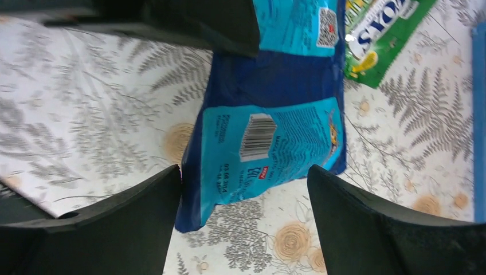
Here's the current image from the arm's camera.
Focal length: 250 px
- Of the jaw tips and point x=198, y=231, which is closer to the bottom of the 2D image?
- point x=198, y=231
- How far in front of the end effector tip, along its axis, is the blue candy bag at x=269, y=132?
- approximately 0.013 meters
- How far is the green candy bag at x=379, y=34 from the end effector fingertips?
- approximately 0.203 meters
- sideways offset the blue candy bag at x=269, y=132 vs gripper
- right by 0.014 meters
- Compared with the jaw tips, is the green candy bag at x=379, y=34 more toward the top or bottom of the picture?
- top
